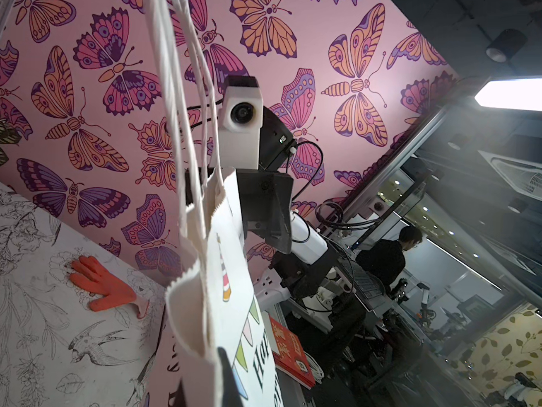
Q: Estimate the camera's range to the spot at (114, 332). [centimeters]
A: 56.2 cm
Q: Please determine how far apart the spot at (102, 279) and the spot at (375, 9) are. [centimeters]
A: 88.6 cm
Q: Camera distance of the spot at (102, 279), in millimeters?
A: 621 mm
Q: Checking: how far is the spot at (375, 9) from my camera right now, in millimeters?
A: 716 mm
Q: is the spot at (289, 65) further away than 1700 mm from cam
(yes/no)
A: no
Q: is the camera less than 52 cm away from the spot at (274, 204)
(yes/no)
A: yes
